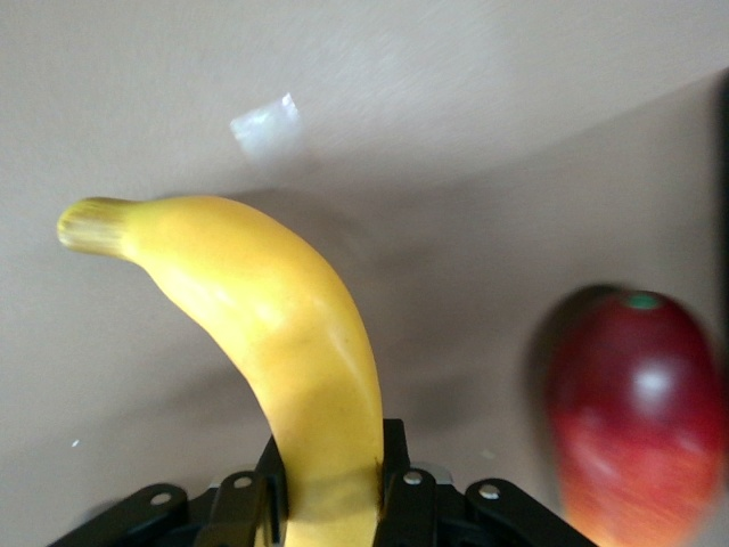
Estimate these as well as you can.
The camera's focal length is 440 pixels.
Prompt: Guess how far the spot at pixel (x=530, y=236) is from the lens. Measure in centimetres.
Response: 17.9

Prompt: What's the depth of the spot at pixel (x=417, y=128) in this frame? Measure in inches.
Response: 6.5

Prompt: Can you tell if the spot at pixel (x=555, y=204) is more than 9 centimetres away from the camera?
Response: yes

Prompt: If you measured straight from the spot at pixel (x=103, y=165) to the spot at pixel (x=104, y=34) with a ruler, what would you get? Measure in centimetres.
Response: 4.4

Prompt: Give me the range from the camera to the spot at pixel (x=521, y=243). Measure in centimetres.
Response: 18.0

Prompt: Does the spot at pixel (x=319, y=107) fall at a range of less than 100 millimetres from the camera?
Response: no

